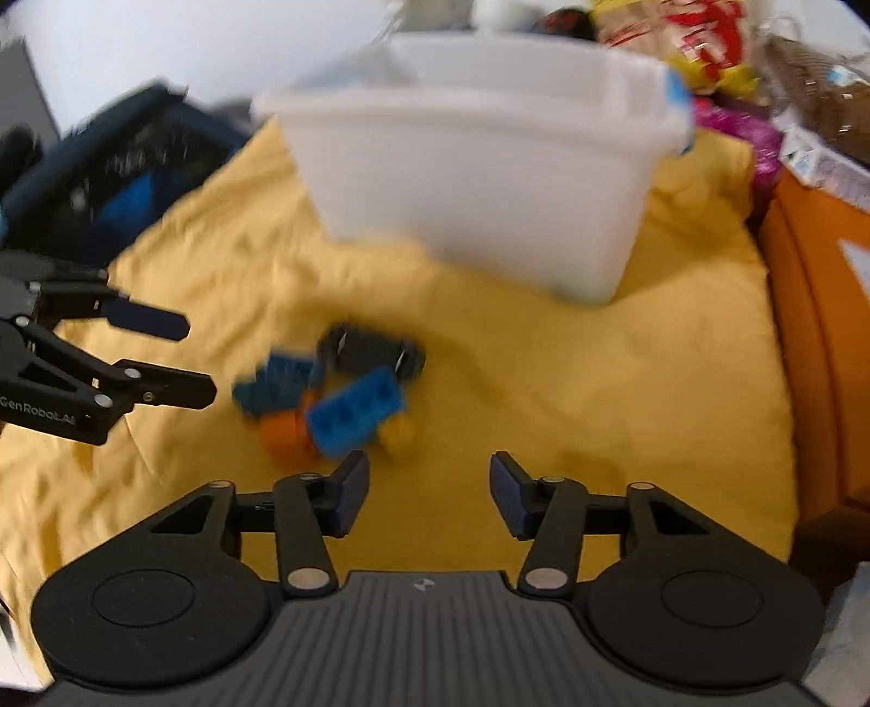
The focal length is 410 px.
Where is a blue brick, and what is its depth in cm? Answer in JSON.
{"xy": [346, 418], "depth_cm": 20.6}
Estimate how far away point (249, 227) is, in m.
0.337
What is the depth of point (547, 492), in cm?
9.5
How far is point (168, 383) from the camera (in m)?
0.159
